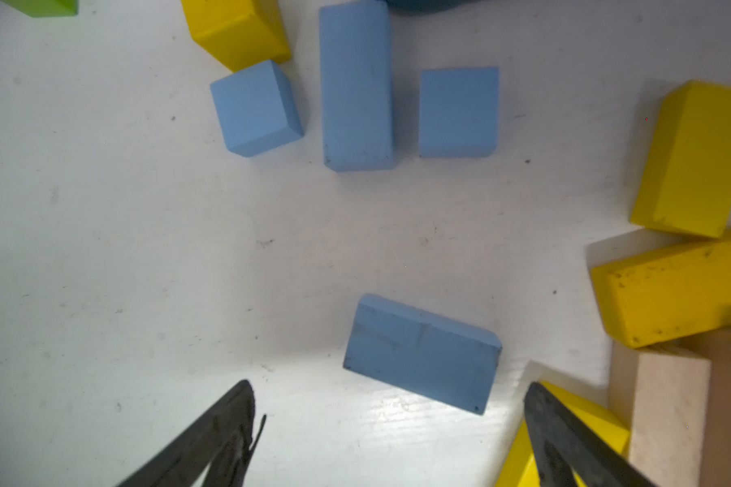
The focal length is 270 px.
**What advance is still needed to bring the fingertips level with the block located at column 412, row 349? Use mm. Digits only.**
20

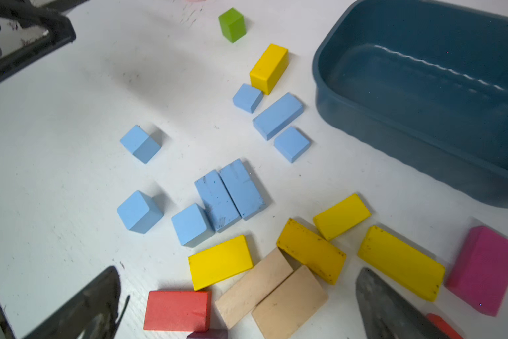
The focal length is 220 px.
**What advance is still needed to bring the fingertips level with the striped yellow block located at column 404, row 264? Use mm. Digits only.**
74

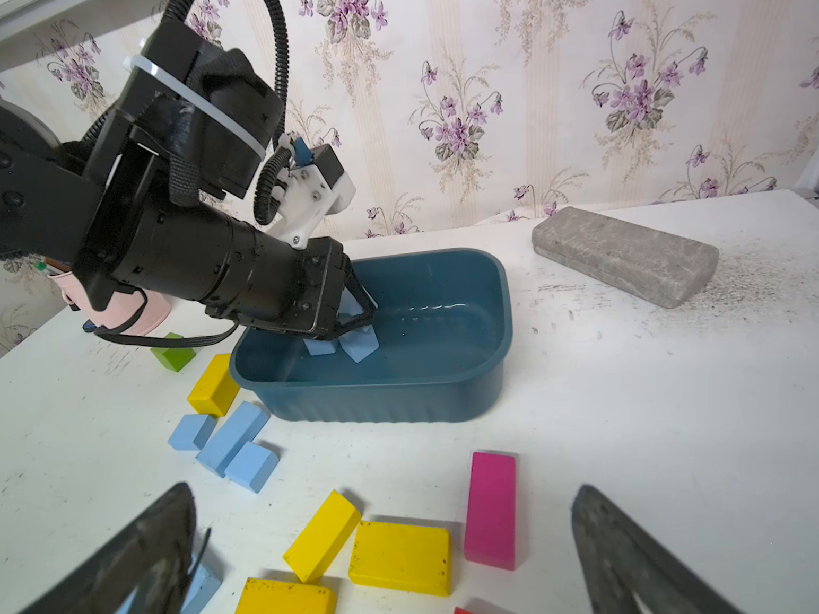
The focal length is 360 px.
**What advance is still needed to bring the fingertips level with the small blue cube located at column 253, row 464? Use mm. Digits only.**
145

